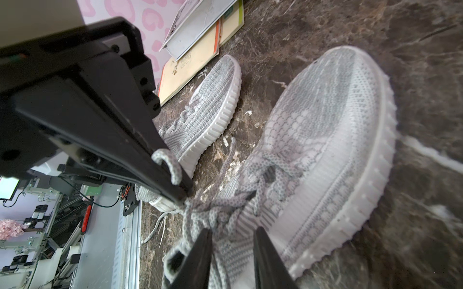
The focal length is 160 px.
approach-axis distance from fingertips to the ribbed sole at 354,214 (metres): 0.008
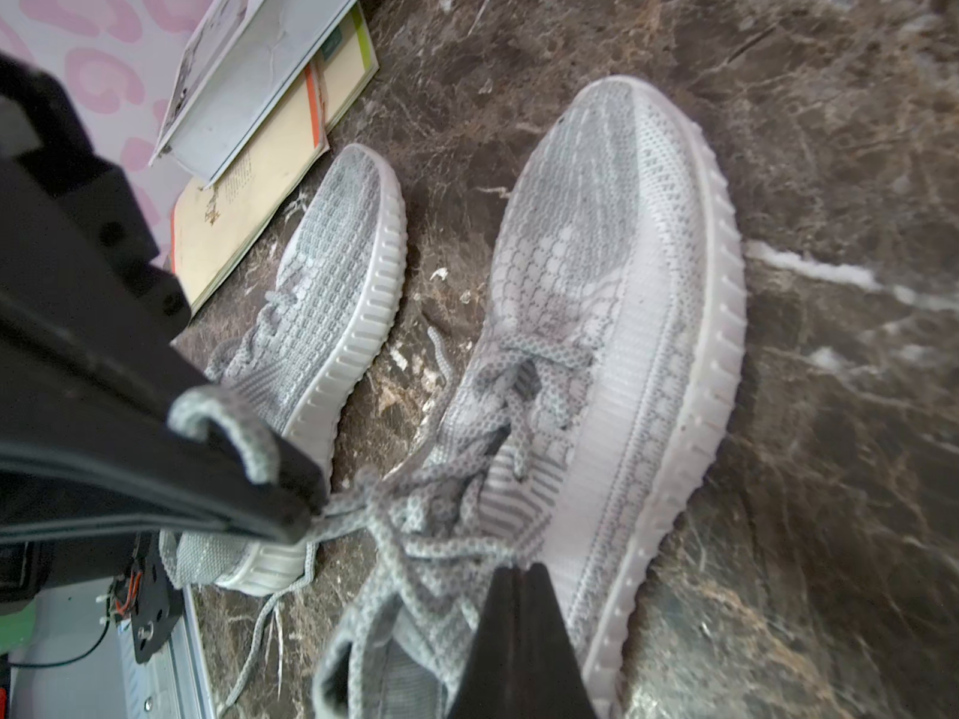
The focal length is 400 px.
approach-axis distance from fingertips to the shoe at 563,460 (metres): 0.031
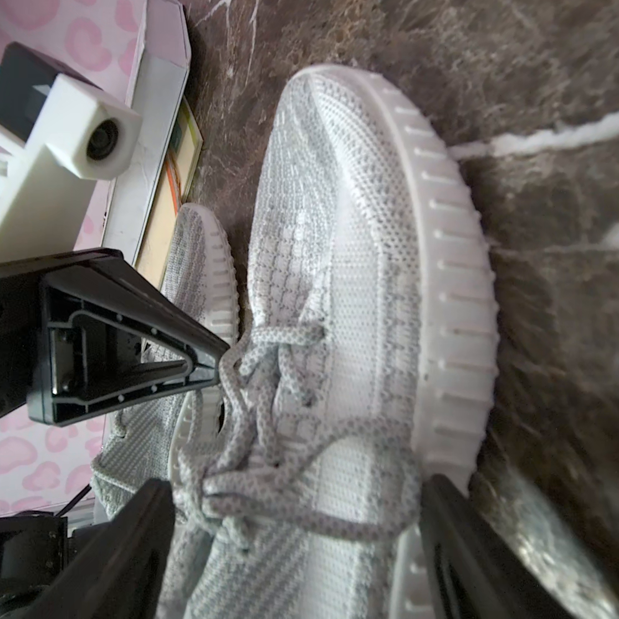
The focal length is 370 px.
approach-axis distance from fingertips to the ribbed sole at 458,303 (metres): 0.021
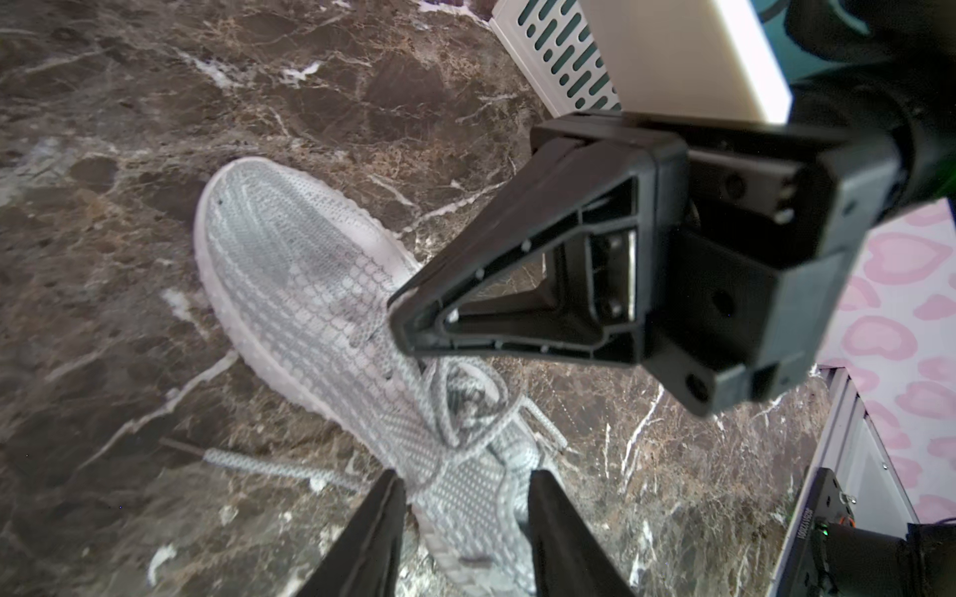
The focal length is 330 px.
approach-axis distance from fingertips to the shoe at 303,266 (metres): 0.086
